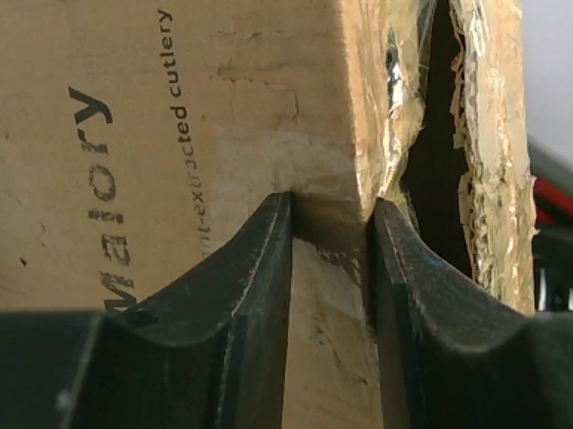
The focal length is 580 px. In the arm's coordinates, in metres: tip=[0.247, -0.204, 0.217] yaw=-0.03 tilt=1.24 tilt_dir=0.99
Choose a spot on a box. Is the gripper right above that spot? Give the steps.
Box: pixel (144, 82)
Where the gripper would land: (83, 197)
Offset right in the image ≈ -0.018 m, after correcting for the viewing angle (in raw pixels, the point is right of the landing spot)
Offset up in the image ≈ 0.034 m
Image right, in the arm's axes = (cos(yaw), sin(yaw)) = (cos(-0.03), sin(-0.03)) = (1.000, -0.030)
Image up, in the arm's axes = (-sin(yaw), cos(yaw)) = (0.030, 1.000)
Move = offset right × image right + offset up × image up = -0.018 × (1.000, -0.030) + 0.034 × (0.030, 1.000) = (-0.017, 0.035) m
Goal = tip + move = (0.247, -0.204) + (-0.017, 0.035) = (0.230, -0.169) m
Length of the move = √((-0.017)² + 0.035²) = 0.039 m
Lined up (within 0.02 m)? 0.039 ≥ 0.02, so no
